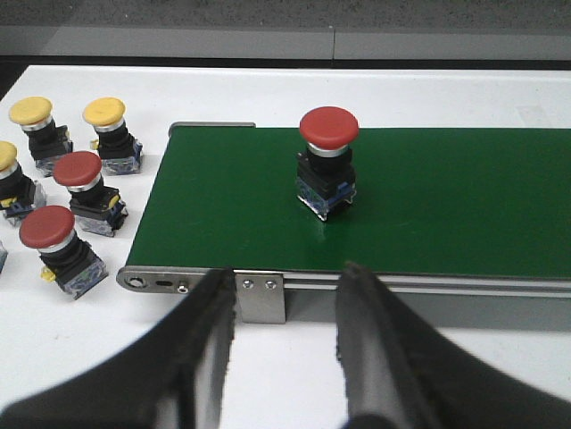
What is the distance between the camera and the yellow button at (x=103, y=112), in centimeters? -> 40.7 cm.
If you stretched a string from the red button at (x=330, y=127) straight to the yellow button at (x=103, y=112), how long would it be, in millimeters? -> 237 mm.
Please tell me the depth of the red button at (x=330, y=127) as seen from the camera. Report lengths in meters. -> 0.279 m.
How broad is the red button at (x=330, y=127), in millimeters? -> 37 mm.
